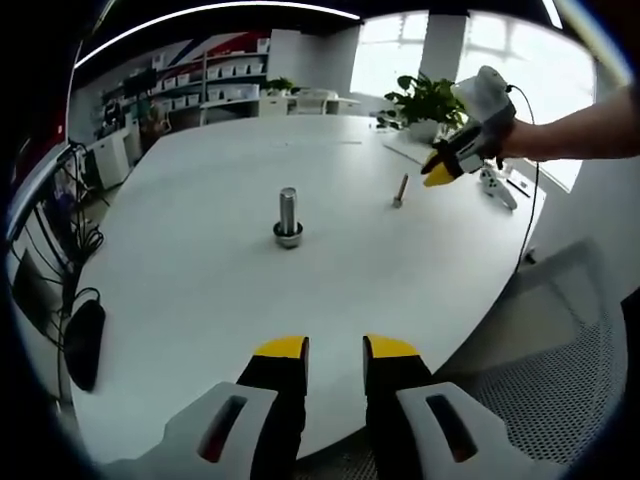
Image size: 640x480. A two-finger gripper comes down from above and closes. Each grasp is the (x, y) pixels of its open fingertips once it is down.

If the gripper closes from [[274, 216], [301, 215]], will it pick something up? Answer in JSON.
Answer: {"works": true}

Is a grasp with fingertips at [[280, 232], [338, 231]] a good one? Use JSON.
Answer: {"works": false, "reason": "misses"}

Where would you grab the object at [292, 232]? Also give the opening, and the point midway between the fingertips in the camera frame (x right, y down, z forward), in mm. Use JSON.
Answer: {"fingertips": [[263, 216], [312, 215]], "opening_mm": 54, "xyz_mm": [-48, -31, 232]}

